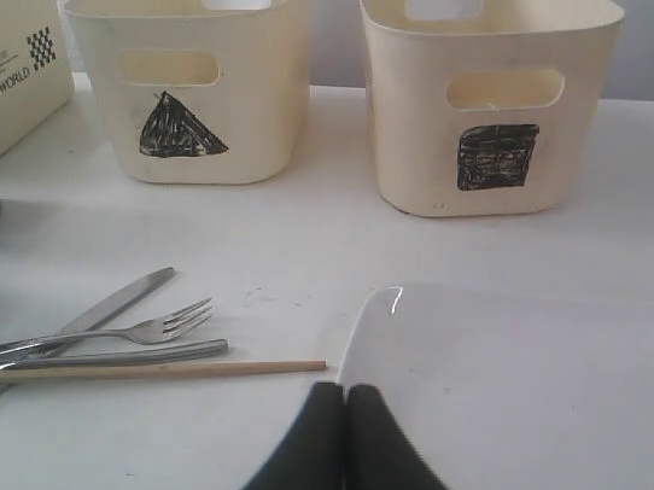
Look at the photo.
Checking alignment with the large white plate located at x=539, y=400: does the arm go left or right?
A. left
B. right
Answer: B.
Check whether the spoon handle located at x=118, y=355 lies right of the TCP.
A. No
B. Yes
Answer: A.
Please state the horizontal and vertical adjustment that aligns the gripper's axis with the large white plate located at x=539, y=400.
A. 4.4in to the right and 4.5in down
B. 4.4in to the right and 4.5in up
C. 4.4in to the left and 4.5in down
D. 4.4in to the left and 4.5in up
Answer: A.
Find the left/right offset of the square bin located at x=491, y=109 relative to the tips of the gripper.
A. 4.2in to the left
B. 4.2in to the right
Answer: B.
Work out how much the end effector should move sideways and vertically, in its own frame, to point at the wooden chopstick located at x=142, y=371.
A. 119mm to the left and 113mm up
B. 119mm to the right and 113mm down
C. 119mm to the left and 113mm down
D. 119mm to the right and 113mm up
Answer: C.
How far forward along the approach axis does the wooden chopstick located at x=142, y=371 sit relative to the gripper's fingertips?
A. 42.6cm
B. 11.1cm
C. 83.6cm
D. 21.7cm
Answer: D.
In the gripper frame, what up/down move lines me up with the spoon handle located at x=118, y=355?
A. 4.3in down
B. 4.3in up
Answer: A.
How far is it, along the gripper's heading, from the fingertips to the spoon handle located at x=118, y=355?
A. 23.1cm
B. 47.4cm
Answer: A.
